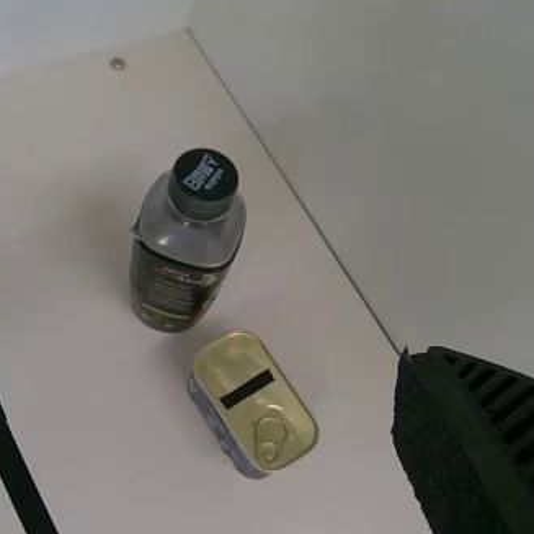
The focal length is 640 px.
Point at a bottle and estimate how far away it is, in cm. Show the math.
Position in the image: (190, 224)
Opposite edges: (139, 217), (230, 261)
Size in pixels = √((230 − 139)² + (261 − 217)²) = 101 px
Actual size ≈ 6.3 cm
Depth = focal length × actual size ÷ size in pixels = 640 × 6.3 ÷ 101 = 39.9 cm
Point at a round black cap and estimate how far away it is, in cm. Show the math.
Position in the image: (204, 178)
Opposite edges: (189, 217), (215, 151)
Size in pixels = √((215 − 189)² + (217 − 151)²) = 71 px
Actual size ≈ 4.2 cm
Depth = focal length × actual size ÷ size in pixels = 640 × 4.2 ÷ 71 = 37.9 cm
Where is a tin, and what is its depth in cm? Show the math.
Position in the image: (262, 425)
Opposite edges: (208, 345), (288, 464)
Size in pixels = √((288 − 208)² + (464 − 345)²) = 143 px
Actual size ≈ 9.9 cm
Depth = focal length × actual size ÷ size in pixels = 640 × 9.9 ÷ 143 = 44.3 cm
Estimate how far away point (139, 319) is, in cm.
50.4
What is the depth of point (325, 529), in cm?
46.8
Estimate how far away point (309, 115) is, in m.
0.527
